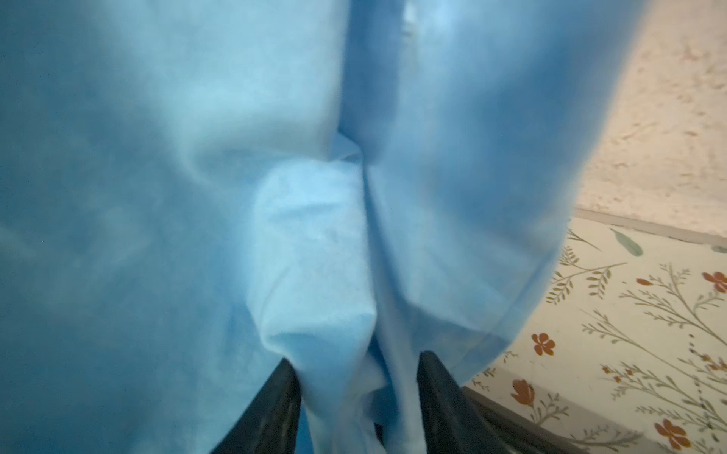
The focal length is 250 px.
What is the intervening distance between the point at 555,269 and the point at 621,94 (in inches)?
5.77

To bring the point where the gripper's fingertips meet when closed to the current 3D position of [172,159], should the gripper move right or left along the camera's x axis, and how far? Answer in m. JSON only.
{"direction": "left", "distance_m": 0.045}

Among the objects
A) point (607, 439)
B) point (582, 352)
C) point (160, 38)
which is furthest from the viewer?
point (582, 352)

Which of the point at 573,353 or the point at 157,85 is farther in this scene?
the point at 573,353

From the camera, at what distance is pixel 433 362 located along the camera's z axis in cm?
8.5

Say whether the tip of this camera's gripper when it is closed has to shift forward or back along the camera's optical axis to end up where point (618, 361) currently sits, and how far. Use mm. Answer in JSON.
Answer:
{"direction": "forward", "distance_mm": 91}

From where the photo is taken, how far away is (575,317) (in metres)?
0.209

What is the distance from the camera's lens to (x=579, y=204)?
0.275 meters

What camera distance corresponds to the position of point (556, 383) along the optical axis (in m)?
0.186

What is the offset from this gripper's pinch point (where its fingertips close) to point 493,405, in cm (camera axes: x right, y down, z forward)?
(9.1, 6.7, 8.0)

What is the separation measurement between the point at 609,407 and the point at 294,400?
22.1cm

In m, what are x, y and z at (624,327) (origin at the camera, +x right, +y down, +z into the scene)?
(0.206, 0.077, 0.197)

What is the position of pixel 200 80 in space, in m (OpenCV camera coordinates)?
(-0.032, -0.027, 0.051)

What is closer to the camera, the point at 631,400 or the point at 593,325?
the point at 631,400

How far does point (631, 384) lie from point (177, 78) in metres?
0.291

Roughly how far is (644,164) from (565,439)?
0.775ft

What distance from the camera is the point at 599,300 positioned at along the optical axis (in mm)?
212

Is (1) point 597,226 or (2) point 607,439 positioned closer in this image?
(2) point 607,439

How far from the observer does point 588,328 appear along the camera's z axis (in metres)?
0.202

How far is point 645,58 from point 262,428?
31.7 centimetres

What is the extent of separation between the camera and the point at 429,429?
0.265 feet

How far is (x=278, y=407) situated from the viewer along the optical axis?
68mm

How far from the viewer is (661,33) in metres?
0.180

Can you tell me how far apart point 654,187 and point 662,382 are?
170 millimetres

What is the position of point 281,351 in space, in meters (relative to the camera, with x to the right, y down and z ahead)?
(-0.022, 0.034, 0.072)

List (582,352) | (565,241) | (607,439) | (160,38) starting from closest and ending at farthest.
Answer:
(160,38) → (607,439) → (582,352) → (565,241)

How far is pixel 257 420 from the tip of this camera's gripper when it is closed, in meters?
0.042
